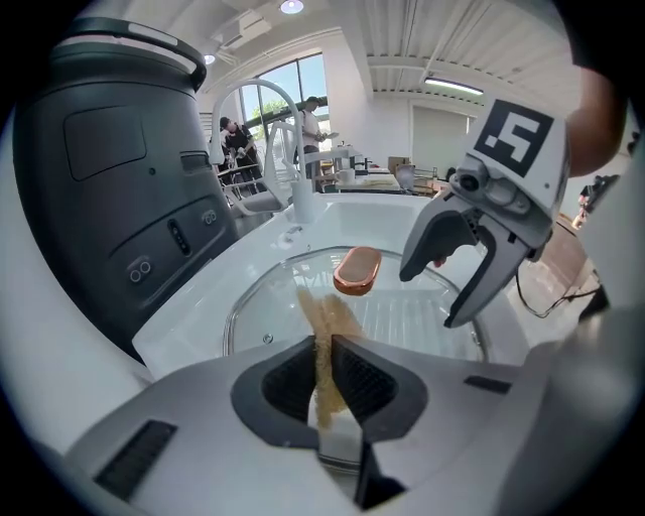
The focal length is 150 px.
Q: Distance of the point at 260,215 from the lens? Roughly is fine.
A: 1.08 meters
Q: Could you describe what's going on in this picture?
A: A gripper in the foreground pinches a tan, fibrous-looking item over a clear glass lid resting in a white sink. A second gripper with a black-and-white marker reaches in from the right. Behind them is a bright room with a large window and a couple of people in the distance.
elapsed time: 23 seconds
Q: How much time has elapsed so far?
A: 23 seconds
Q: what is distance of the copper knob @ 358,269 to the camera
Roughly is fine.
A: 0.13 meters
Q: how far away is the copper knob @ 358,269 from the point at 309,237
Roughly is fine.
A: 0.27 meters
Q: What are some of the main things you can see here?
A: Grippers, glass lid, sink, faucet, people, window
Q: What's nearer the camera in this picture, the point at 330,176 or the point at 390,162?
A: the point at 330,176
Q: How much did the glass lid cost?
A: The photo doesn't show what the lid cost, so I can't tell.
